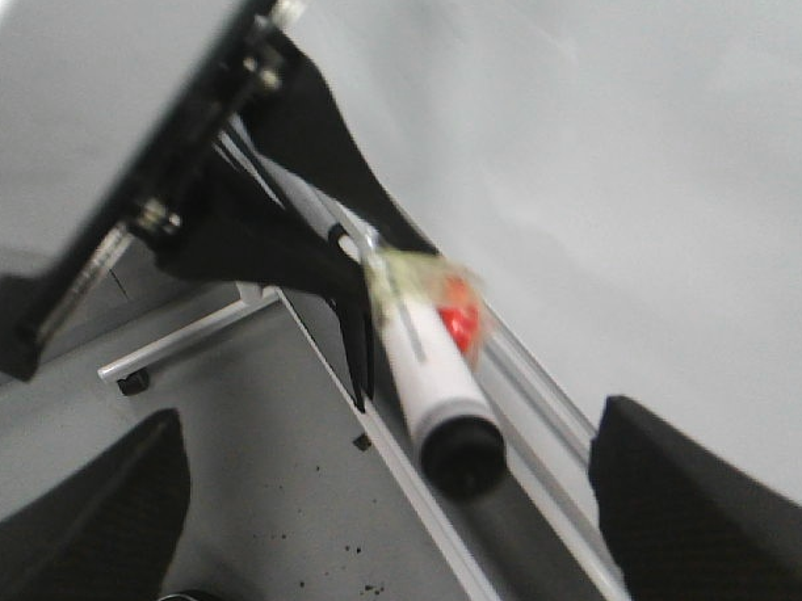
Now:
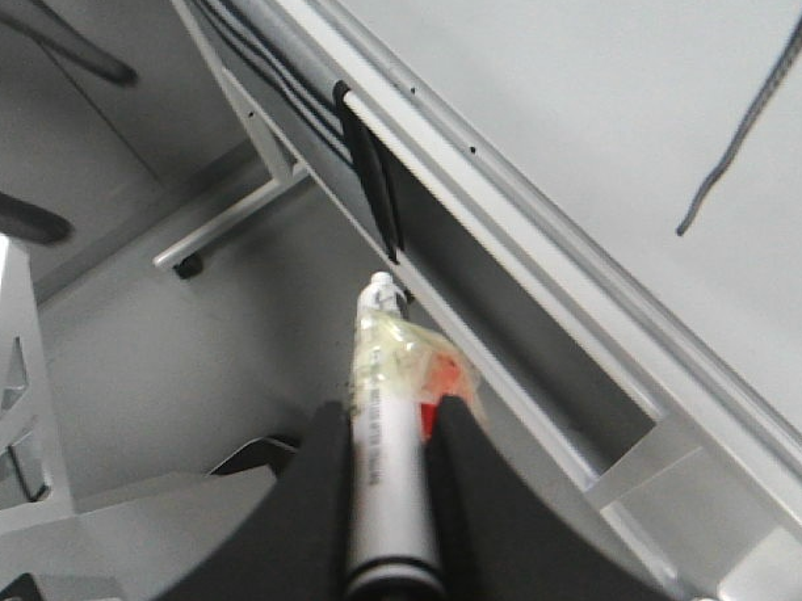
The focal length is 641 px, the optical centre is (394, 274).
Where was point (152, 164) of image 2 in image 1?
[117, 271]
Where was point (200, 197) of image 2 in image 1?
[161, 309]
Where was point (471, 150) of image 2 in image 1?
hidden
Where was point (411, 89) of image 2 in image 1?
hidden
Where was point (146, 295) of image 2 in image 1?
[80, 408]
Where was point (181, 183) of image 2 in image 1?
[144, 293]
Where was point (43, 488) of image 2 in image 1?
out of view
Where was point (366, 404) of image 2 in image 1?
moved
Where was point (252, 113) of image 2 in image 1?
hidden
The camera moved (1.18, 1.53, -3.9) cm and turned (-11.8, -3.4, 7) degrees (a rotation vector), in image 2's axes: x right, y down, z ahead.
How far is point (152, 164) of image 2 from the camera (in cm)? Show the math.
Same point in image 1: (117, 271)
Lens distortion: small
Without the rotation = (117, 271) rotated by (11.8, 3.4, -7) degrees = (150, 171)
Shift in y = 171 - 164 = 7 px, too small to triangulate
Depth ≈ 114.2 cm
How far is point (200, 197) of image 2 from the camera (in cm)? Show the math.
Same point in image 1: (161, 309)
Lens distortion: small
Without the rotation = (161, 309) rotated by (11.8, 3.4, -7) degrees = (200, 203)
Shift in y = 203 - 197 = 6 px, too small to triangulate
Depth ≈ 129.1 cm
